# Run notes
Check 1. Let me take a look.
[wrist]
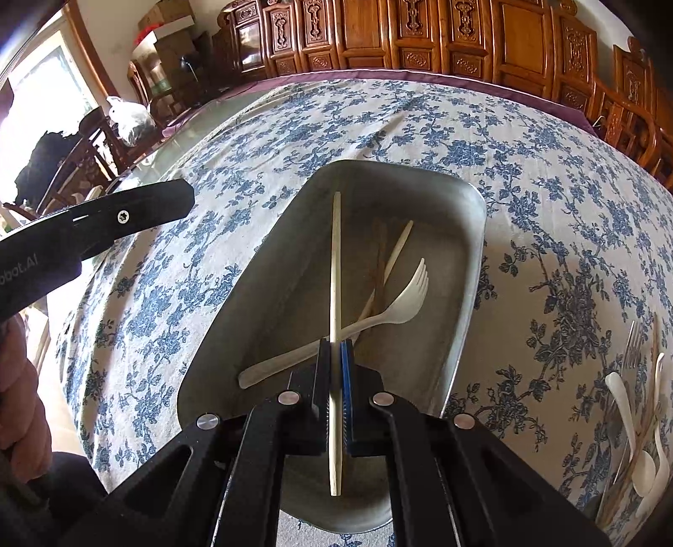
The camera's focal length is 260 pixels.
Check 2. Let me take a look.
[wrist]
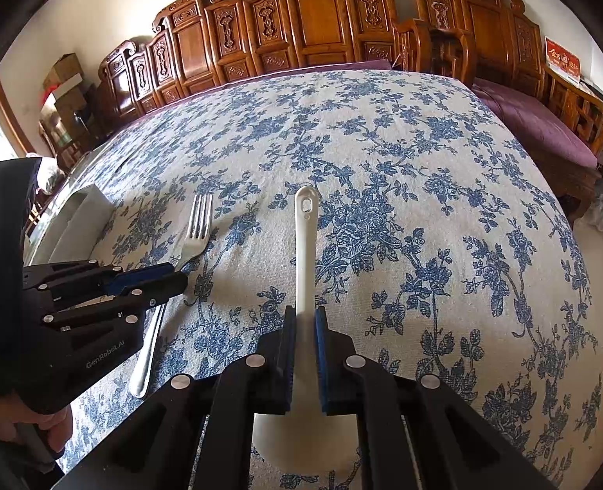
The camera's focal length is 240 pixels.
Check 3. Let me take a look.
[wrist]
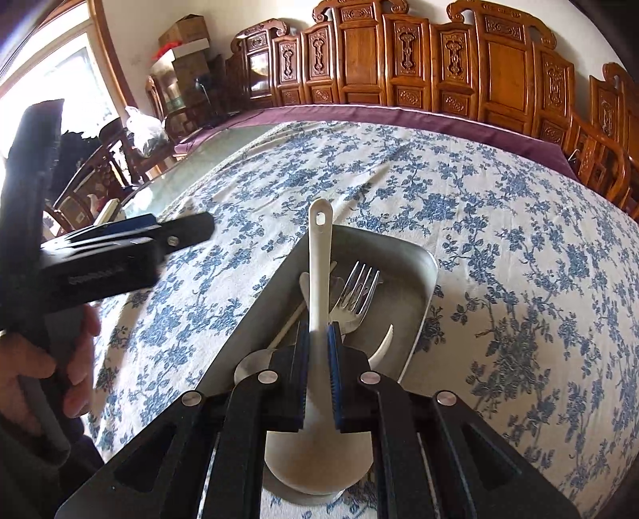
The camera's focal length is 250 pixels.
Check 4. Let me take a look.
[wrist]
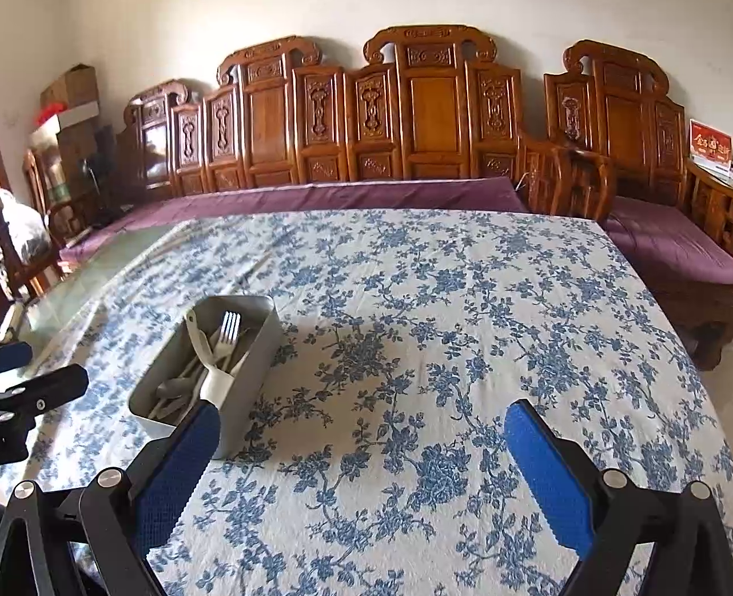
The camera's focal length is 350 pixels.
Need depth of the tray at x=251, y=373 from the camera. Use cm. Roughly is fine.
36
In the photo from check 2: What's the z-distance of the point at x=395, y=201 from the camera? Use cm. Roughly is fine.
18
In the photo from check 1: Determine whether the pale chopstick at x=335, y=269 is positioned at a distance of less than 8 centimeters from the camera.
No
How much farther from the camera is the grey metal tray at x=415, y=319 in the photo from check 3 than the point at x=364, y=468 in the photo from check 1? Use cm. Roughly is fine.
8
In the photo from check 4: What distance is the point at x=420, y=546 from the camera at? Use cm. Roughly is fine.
23
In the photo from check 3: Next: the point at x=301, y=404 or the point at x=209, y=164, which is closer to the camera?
point at x=301, y=404
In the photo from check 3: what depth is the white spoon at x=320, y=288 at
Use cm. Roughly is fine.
13
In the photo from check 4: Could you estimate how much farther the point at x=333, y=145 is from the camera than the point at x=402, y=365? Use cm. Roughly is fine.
96
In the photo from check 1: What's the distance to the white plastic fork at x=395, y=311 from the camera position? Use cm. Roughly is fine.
15
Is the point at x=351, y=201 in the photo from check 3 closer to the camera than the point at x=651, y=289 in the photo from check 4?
Yes
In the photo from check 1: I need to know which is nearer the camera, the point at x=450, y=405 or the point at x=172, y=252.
point at x=450, y=405
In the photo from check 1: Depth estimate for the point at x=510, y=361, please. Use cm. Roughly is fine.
14
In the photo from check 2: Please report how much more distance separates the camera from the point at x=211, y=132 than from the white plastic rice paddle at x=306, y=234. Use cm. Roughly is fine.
19
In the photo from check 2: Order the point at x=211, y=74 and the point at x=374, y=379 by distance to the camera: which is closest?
point at x=374, y=379
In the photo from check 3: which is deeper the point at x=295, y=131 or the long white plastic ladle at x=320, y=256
point at x=295, y=131
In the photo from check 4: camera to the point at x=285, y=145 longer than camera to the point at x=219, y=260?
Yes
